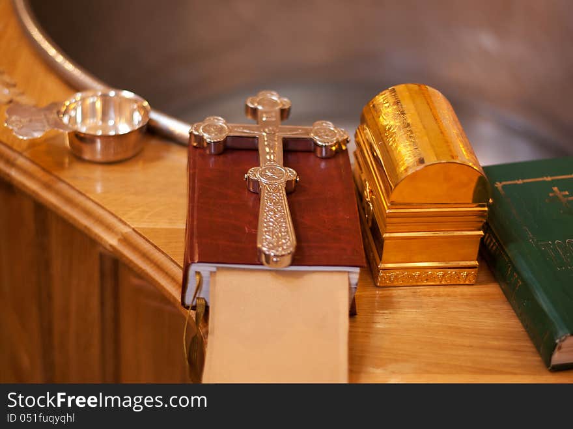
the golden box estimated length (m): 0.149
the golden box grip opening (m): 0.094
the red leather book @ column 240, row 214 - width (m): 0.124
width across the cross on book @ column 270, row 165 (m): 0.119
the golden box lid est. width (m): 0.075
